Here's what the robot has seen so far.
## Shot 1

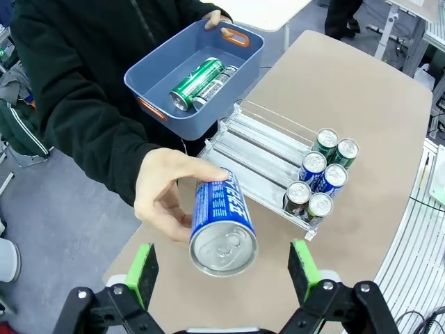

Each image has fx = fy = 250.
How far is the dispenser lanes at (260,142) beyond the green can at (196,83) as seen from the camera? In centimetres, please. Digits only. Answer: 22.4
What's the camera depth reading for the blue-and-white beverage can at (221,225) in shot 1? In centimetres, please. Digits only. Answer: 19.2
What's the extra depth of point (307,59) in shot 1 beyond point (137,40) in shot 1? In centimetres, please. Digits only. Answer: 32.7
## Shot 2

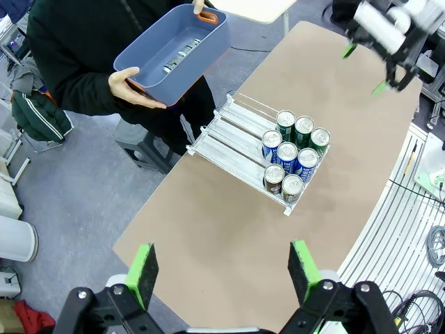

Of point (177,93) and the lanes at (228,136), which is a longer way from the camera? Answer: lanes at (228,136)
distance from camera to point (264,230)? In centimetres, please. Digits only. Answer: 69.1
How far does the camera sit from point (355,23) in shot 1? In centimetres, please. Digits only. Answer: 213.0
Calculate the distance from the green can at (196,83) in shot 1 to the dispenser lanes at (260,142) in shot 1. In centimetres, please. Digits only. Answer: 29.4
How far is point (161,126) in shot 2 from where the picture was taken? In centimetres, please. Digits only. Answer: 102.1
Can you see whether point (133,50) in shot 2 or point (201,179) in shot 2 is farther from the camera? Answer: point (201,179) in shot 2
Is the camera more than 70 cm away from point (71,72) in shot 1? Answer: No
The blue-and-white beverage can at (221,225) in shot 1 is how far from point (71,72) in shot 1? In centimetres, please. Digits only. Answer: 43.4
